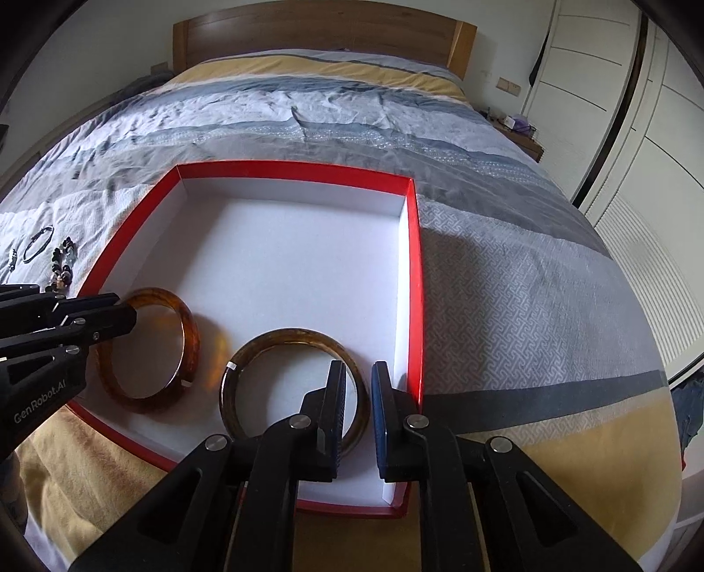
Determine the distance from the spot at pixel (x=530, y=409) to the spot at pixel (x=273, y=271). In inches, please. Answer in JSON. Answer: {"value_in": 7.4}
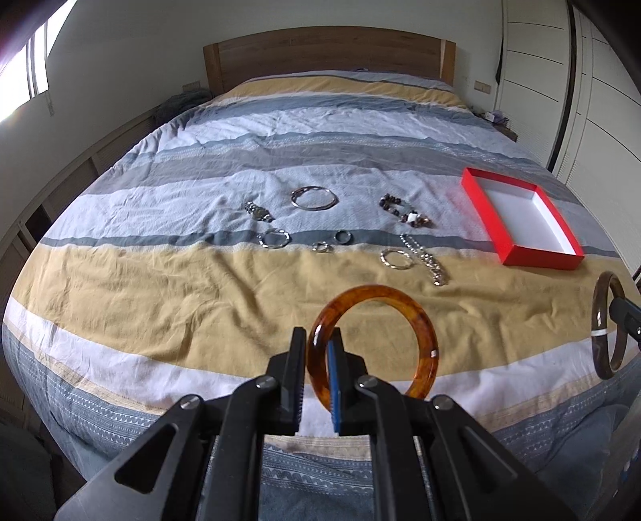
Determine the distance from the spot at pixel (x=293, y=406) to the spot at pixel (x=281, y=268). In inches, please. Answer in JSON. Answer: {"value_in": 8.7}
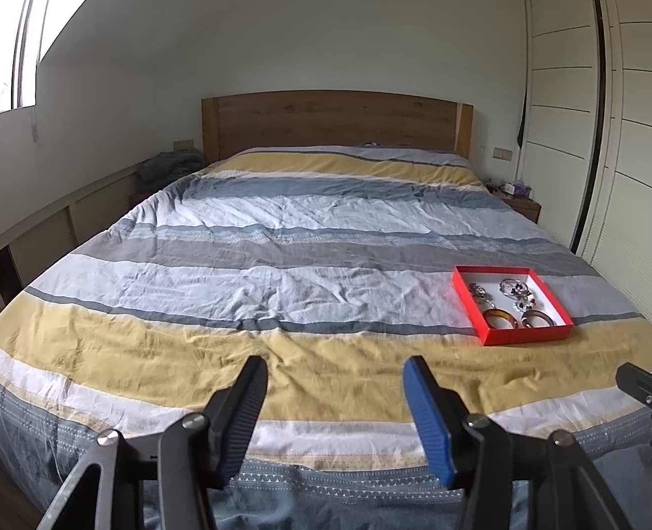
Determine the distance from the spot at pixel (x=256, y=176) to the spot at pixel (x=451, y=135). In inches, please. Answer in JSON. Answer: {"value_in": 53.1}
